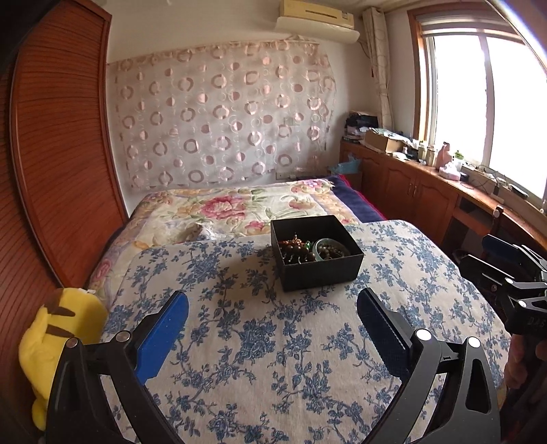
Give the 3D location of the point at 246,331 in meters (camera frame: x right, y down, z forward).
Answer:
(-0.035, 0.133, 0.258)

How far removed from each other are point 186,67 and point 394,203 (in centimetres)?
226.9

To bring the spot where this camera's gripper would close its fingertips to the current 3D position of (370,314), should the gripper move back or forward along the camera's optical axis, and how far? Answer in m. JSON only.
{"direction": "back", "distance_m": 0.041}

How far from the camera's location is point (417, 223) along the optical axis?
4.333 ft

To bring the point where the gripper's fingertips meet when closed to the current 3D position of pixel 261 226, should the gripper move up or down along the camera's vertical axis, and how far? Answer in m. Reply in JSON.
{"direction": "up", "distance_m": 0.064}

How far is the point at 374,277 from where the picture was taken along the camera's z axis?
13.14 inches

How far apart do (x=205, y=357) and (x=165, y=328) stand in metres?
0.19

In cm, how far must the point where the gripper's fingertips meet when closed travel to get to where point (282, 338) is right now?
15.8

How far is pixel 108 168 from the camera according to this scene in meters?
0.92

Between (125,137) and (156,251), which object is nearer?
(156,251)

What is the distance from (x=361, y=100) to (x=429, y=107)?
2.723 feet

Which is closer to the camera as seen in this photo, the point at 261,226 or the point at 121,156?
the point at 261,226

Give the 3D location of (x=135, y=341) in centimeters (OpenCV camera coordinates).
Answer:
(-5.4, 4.2, 6.1)

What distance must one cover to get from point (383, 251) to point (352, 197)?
3.238 ft

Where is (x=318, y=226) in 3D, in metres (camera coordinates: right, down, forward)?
(0.088, -0.010, 0.403)

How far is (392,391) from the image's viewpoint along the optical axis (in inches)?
6.52

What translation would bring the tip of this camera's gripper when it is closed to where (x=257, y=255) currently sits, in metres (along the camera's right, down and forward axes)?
(-0.029, 0.010, 0.262)

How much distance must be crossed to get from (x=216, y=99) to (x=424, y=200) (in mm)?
1985

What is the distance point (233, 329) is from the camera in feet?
0.86

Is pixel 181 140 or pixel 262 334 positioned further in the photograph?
pixel 181 140

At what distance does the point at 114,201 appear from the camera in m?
1.00

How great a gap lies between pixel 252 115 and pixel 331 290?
1.98m

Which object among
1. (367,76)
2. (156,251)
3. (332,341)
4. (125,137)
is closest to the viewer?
(332,341)

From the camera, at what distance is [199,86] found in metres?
1.55

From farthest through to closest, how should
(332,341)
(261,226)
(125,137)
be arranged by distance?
(125,137)
(261,226)
(332,341)

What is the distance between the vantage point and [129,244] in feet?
2.52

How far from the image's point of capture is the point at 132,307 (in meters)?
0.28
